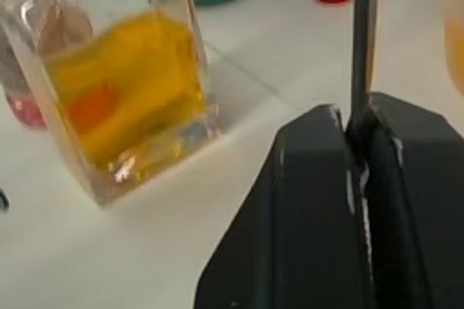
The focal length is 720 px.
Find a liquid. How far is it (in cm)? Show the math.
Pixel: (130, 93)
Opposite edges: (69, 130), (201, 68)
Apparent size = √((201 - 69)² + (130 - 68)²) = 146 px
Physical size ≈ 8.0 cm
Depth = focal length × physical size / apparent size = 720 × 8.0 / 146 = 39.5 cm
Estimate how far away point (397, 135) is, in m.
0.078
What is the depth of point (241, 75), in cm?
49.1
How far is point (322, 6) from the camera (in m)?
0.549
